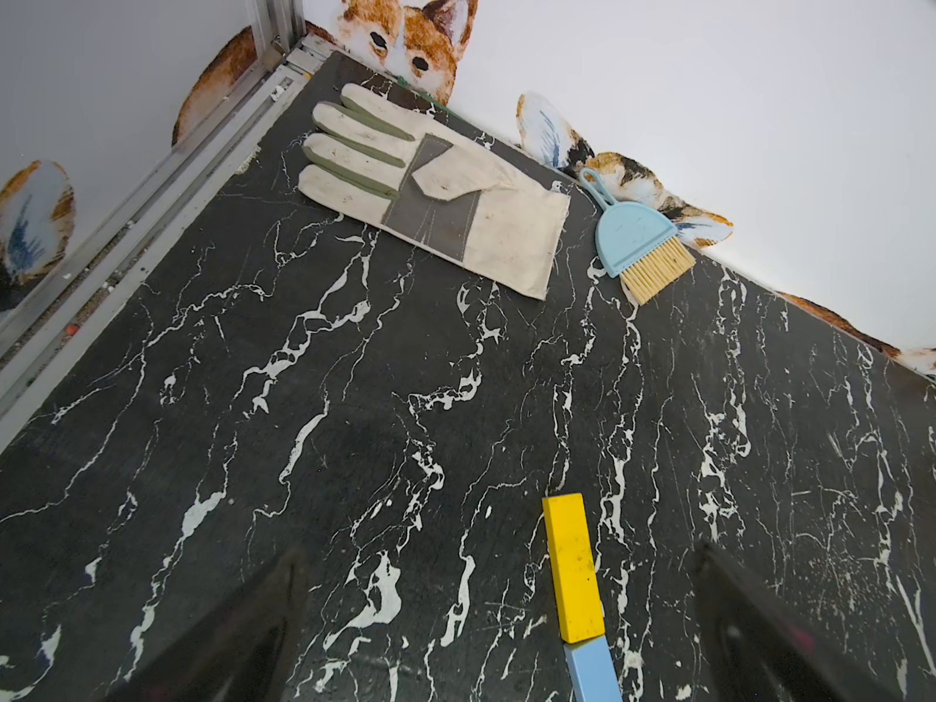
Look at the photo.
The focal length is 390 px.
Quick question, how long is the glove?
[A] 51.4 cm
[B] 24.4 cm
[B]
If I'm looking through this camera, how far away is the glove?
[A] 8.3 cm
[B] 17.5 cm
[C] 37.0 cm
[C]
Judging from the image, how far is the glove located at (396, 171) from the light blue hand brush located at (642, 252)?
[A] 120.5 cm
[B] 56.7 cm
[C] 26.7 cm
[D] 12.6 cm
[C]
